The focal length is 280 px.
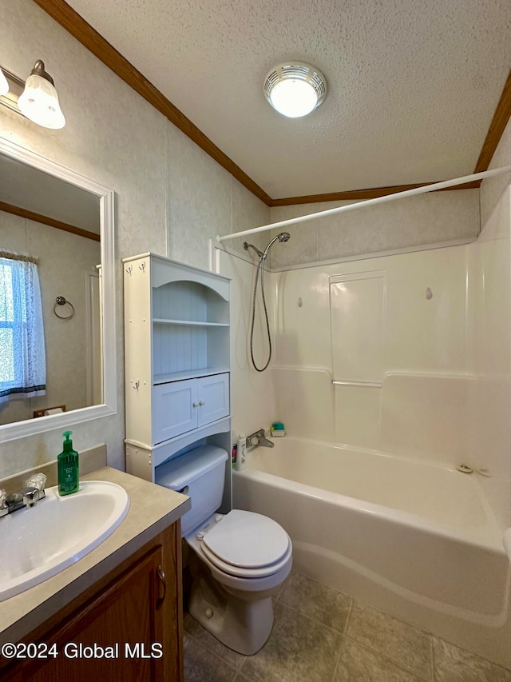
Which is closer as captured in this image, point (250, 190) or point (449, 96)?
point (449, 96)

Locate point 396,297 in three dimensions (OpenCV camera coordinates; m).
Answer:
(1.08, -0.34, 2.15)

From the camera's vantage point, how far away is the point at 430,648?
1.27 m

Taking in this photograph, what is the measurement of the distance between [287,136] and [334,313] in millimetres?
1303

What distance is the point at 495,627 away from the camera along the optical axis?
1209 millimetres

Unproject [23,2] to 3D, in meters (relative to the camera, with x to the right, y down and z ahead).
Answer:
(-0.82, -1.20, 1.00)

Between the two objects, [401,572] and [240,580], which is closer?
[240,580]

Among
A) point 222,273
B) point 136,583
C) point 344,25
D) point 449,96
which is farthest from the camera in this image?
point 222,273

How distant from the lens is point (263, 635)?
4.26 feet

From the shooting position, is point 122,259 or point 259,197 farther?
point 259,197

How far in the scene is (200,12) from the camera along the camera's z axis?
1.05 metres

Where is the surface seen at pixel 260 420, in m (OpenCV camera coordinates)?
(0.05, 0.69, 2.45)

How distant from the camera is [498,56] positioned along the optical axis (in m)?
1.13

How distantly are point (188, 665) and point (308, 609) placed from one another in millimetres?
620

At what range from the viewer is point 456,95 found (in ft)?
4.30

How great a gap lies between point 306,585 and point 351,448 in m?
1.00

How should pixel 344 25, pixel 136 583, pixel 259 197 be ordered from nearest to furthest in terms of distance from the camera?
1. pixel 136 583
2. pixel 344 25
3. pixel 259 197

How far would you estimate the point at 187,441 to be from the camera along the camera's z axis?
4.64ft

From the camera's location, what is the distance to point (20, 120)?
3.26 ft

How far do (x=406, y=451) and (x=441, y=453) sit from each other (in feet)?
0.75

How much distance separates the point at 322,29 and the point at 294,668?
102 inches

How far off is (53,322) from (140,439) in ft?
2.00

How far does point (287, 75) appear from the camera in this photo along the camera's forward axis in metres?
1.23
